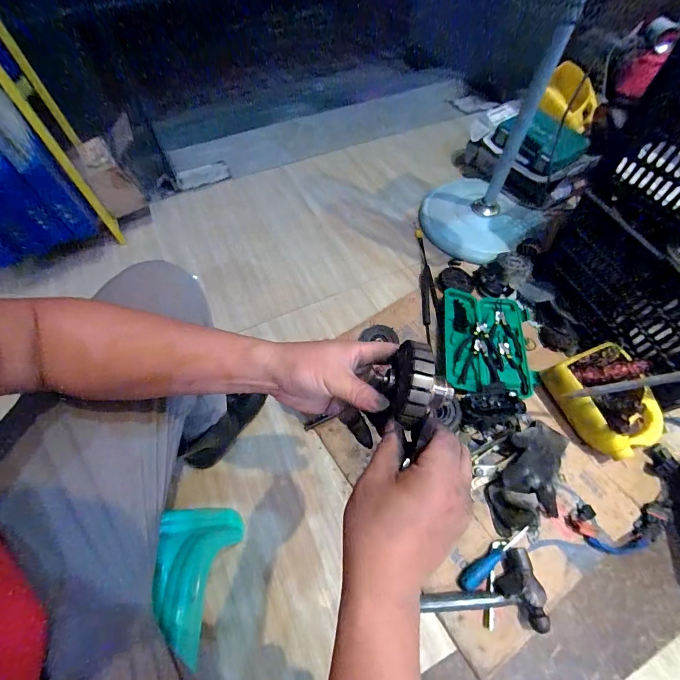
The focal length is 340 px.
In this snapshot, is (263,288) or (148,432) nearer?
(148,432)

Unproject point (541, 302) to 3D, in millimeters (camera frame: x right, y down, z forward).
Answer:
(560, -106, 958)

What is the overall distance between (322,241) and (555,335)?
0.745 meters

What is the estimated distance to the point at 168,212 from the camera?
47.73 inches

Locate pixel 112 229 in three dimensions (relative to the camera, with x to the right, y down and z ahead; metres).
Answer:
(-0.714, -0.346, 1.080)

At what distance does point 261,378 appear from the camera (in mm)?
324

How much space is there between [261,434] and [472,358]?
546 mm

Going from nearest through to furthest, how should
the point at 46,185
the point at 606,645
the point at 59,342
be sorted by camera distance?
the point at 59,342 < the point at 606,645 < the point at 46,185

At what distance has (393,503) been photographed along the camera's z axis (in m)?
0.220

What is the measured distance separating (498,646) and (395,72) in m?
2.260

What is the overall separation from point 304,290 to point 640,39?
1492 mm

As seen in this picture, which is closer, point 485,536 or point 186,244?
point 485,536

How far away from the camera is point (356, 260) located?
42.88 inches

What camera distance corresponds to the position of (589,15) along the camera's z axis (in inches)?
46.58

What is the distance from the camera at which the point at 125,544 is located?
361mm

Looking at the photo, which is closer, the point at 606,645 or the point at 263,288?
the point at 606,645

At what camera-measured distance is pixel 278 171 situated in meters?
1.314

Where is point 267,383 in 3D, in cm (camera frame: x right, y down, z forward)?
(-6.9, 4.2, 32.7)

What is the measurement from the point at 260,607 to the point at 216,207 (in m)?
1.174

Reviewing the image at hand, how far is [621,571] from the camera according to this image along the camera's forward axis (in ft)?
2.109

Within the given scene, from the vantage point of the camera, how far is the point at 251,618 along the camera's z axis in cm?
63.5

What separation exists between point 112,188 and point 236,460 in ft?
2.846

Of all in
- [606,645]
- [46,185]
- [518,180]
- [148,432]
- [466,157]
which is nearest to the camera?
[148,432]
